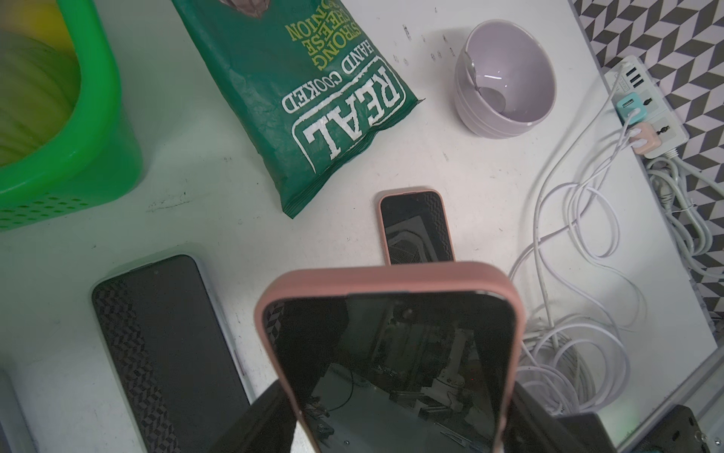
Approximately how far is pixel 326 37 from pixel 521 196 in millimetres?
281

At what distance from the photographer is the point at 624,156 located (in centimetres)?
39.7

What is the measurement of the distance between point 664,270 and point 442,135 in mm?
396

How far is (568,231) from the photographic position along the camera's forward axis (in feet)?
1.114

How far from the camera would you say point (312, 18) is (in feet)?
0.731

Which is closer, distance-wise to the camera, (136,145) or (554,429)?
(554,429)

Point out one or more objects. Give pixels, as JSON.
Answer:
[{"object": "phone", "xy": [388, 353]}]

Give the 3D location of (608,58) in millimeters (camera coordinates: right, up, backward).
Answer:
(423, 297, -457)

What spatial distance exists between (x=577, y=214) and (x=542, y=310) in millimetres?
140

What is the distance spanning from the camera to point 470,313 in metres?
0.063

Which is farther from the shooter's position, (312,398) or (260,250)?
(260,250)

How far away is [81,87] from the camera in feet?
0.442

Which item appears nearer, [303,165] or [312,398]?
[312,398]

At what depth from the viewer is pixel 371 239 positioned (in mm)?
263

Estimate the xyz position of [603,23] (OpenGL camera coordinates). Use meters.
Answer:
(0.405, 0.348, -0.447)

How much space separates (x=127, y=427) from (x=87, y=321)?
8.1cm

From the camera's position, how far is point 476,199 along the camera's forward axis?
1.008ft

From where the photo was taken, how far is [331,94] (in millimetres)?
223
